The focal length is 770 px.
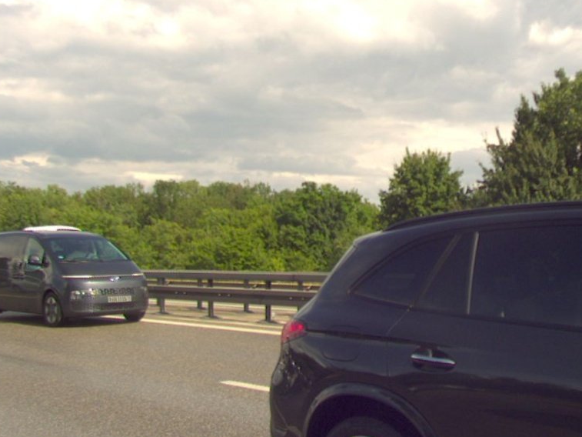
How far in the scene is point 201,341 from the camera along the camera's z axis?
513 inches

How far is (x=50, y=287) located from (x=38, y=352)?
4.15m

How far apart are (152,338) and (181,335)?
52 centimetres

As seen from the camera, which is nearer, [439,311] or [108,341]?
[439,311]

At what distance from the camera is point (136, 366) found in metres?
10.2

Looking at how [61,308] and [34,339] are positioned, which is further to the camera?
[61,308]

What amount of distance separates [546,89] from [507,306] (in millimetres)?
43449

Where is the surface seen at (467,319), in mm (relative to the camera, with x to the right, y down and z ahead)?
(889, 494, 3757)

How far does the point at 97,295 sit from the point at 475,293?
13291 millimetres

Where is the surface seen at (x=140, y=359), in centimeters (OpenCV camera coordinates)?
(-206, 191, 1090)

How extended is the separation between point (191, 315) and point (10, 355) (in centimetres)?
785

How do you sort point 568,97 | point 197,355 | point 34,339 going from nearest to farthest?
1. point 197,355
2. point 34,339
3. point 568,97

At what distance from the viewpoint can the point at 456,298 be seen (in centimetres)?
391

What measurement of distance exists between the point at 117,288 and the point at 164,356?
222 inches

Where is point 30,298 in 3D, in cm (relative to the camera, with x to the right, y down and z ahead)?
(-526, 159, 1626)

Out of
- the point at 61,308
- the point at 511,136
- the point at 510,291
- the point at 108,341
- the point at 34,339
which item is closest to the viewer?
the point at 510,291

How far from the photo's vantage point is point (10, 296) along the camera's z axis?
16932mm

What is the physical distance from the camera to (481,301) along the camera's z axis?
12.6 ft

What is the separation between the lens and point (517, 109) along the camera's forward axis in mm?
44080

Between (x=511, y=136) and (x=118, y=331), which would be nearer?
(x=118, y=331)

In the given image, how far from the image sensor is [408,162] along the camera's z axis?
152ft

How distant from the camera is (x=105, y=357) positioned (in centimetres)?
1136

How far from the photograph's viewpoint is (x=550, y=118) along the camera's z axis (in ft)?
139
